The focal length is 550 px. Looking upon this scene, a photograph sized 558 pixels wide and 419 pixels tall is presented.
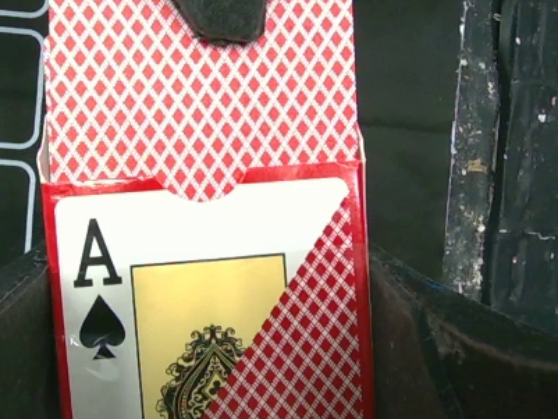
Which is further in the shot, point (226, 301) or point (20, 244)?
point (20, 244)

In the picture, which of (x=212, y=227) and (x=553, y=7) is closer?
(x=212, y=227)

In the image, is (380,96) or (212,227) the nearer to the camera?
(212,227)

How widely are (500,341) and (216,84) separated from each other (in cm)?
6.8

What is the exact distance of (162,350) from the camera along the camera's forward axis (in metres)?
0.074

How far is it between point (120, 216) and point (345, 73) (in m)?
0.055

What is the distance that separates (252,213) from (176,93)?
0.094 feet

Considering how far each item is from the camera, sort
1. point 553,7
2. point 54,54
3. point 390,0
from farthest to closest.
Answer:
point 553,7, point 390,0, point 54,54

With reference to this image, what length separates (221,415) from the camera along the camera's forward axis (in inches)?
4.28

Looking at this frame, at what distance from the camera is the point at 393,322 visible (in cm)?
10.1

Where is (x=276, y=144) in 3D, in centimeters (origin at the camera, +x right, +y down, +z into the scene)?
(-0.1, -1.3, 11.1)

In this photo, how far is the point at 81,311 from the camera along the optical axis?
0.102 meters

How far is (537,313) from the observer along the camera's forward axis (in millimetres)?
377

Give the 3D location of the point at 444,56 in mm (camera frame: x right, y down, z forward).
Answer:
(105, -98, 354)

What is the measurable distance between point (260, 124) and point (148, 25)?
0.101 feet

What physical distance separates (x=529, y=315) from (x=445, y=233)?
0.080 meters

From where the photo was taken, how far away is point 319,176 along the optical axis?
11.2cm

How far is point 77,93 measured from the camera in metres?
0.105

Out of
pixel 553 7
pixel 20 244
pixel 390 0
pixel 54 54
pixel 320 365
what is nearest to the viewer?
pixel 320 365

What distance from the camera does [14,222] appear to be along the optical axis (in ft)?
1.014

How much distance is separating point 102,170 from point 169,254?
21 mm

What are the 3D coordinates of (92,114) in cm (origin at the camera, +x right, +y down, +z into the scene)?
(-3.7, -1.9, 10.5)

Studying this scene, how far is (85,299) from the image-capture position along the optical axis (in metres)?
0.103
